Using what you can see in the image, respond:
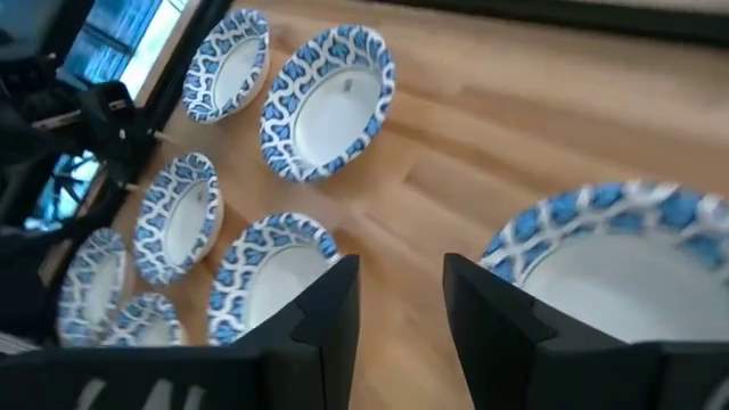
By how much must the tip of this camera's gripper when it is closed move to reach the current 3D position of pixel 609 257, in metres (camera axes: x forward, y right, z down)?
(0.151, 0.159, 0.019)

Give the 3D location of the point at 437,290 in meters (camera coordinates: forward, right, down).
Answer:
(0.322, 0.058, 0.075)

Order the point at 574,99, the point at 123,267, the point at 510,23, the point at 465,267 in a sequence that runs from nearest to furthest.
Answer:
the point at 465,267
the point at 574,99
the point at 510,23
the point at 123,267

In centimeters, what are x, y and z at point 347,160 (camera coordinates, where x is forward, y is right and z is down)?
(35.7, -2.3, -4.4)

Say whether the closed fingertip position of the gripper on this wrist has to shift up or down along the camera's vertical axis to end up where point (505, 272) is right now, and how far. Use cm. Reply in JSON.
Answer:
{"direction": "down", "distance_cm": 3.0}

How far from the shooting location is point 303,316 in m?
0.068

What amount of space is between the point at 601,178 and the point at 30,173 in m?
1.131

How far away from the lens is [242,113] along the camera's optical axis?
546 mm

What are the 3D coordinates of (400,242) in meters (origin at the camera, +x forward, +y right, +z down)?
(0.353, 0.028, 0.035)

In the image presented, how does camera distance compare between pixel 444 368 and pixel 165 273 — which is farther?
pixel 165 273

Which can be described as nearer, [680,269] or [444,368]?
[680,269]

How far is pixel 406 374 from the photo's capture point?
0.316m

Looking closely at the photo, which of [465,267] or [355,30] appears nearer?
[465,267]

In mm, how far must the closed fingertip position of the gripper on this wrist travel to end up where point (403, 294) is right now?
237

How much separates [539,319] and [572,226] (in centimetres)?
21.8

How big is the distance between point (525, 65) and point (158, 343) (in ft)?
1.832

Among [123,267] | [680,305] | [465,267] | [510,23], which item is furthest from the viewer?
[123,267]

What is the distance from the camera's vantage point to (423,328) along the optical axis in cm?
31.9

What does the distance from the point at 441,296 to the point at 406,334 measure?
47mm

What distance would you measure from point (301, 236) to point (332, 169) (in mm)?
79

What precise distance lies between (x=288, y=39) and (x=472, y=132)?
0.334m

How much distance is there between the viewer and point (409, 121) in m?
0.385

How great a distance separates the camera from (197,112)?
0.544 meters

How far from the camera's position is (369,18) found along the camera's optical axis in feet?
1.503

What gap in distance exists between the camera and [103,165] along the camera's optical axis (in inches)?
28.12

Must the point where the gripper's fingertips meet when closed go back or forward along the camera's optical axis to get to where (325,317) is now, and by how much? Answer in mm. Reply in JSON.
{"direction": "back", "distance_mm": 42}

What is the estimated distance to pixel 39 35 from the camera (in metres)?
0.781
